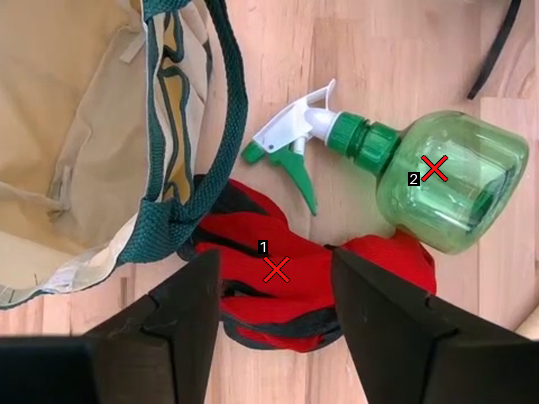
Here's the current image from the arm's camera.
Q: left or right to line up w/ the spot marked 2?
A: right
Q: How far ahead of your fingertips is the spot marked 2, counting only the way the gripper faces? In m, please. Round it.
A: 0.12
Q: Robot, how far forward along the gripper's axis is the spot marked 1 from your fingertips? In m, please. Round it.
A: 0.11
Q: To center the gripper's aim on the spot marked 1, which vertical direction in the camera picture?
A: down
